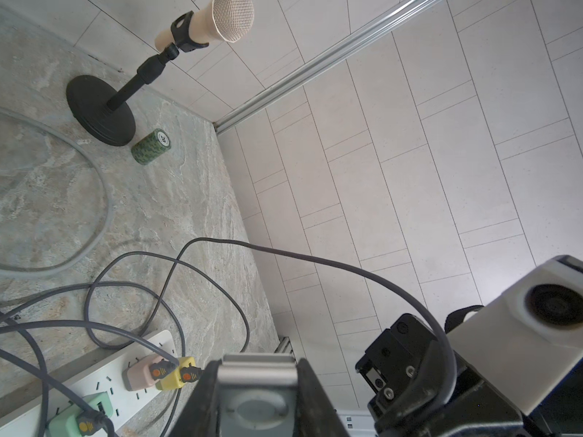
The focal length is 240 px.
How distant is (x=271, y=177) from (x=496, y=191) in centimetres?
58.7

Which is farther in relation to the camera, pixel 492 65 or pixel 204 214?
pixel 492 65

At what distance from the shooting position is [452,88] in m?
0.690

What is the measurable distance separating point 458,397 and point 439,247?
24.82 inches

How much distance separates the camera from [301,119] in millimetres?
781

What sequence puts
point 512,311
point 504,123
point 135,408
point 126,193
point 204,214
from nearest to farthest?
point 512,311 < point 135,408 < point 126,193 < point 204,214 < point 504,123

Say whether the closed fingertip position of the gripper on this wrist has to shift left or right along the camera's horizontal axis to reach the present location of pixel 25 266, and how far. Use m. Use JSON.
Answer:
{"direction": "left", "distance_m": 0.288}

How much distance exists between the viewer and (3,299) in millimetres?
211

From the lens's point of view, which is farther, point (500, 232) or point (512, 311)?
point (500, 232)

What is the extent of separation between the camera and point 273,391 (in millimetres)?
74

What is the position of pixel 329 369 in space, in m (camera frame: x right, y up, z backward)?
(0.119, -0.460, -0.796)

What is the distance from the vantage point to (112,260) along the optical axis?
1.087 ft

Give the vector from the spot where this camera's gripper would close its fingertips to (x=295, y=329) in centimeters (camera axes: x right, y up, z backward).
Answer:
(2.2, -29.6, -72.5)

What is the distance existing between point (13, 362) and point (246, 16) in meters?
0.414

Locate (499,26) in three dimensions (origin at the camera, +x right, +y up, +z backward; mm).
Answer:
(476, 418, -664)

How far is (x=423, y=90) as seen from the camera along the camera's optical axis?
0.704 metres

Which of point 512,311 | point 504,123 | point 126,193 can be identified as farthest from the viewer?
point 504,123

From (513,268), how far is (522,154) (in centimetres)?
25.8

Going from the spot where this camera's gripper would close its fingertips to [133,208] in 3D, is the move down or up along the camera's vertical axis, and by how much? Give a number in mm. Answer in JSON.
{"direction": "up", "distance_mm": 71}

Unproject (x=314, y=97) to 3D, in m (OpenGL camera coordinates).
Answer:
(0.063, 0.341, -0.768)

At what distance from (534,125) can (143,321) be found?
91.3cm

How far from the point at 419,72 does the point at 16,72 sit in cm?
82.7

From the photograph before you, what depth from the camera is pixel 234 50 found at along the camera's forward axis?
573mm

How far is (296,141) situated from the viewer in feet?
2.586

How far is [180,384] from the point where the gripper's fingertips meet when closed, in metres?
0.296

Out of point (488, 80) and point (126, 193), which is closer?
point (126, 193)

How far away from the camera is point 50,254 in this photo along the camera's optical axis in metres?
0.262
